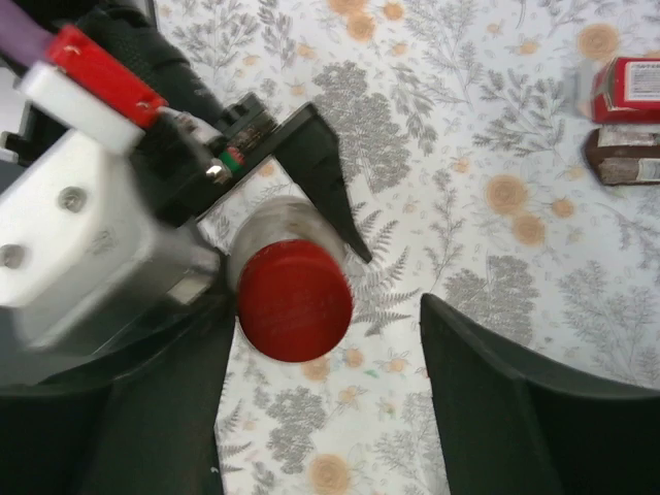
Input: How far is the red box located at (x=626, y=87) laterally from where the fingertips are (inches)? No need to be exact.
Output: right: 10 in
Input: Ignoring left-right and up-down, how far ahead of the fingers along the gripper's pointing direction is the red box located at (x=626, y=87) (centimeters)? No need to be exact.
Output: 26 cm
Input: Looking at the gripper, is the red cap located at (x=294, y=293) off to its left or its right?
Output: left
